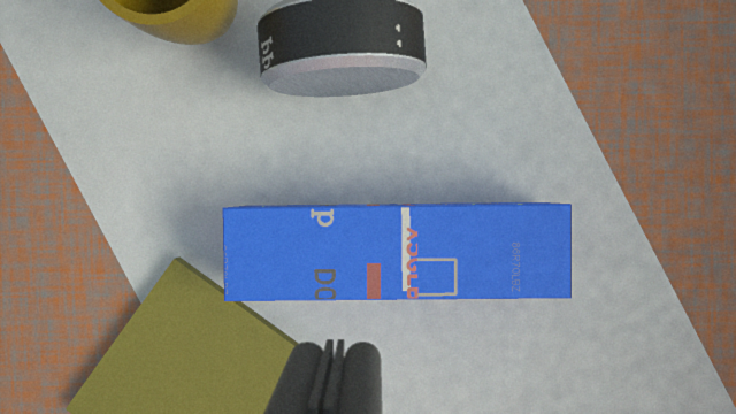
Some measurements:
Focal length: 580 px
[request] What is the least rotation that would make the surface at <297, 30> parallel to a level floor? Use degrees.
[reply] 26 deg
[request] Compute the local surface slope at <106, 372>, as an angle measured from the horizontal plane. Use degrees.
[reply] 0 deg
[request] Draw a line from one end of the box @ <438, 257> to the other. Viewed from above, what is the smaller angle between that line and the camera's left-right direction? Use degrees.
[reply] 1 deg
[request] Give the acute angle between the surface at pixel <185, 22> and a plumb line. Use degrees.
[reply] 0 deg
